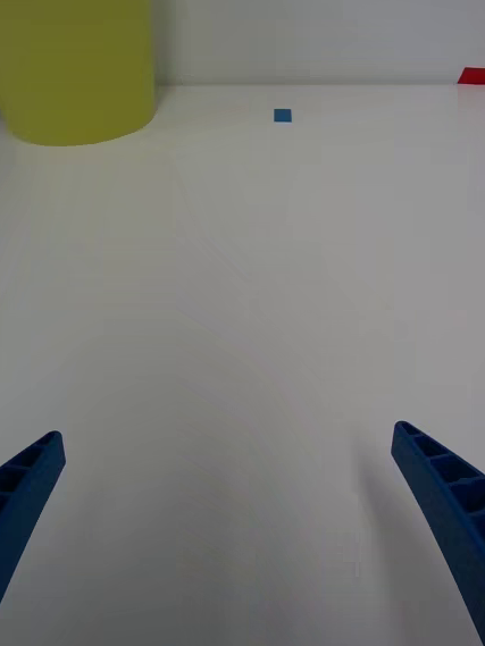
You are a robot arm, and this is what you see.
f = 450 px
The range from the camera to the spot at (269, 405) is 21.4 cm.
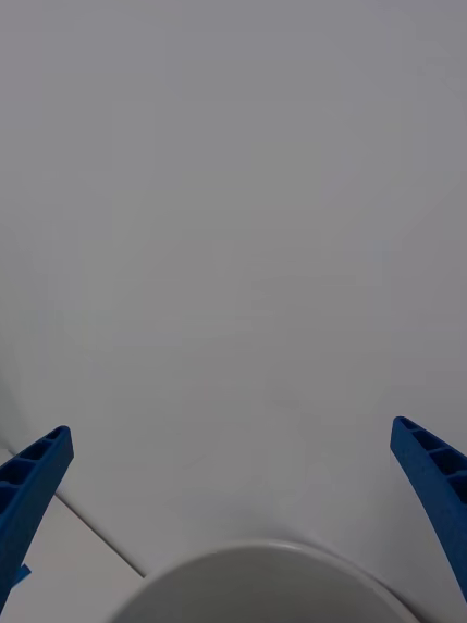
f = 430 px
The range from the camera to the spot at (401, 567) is 24.5 cm.
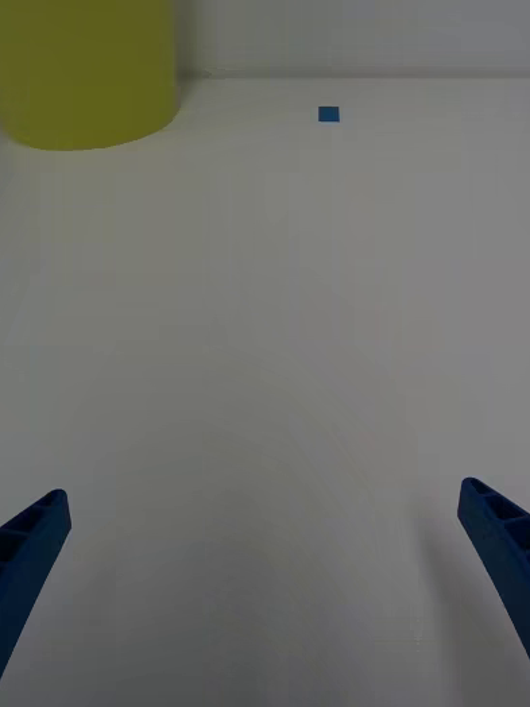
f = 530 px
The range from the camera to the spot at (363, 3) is 50.5 cm.
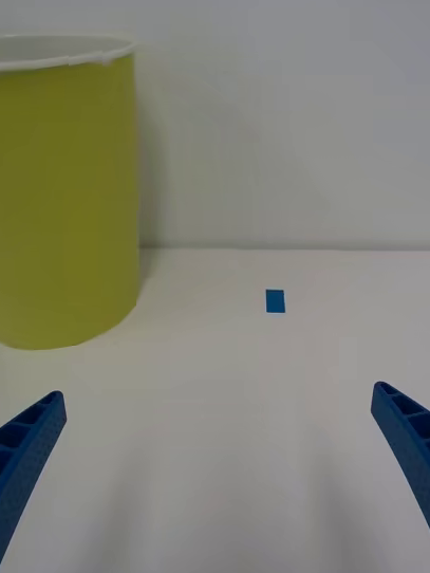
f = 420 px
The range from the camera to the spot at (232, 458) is 28.2 cm.
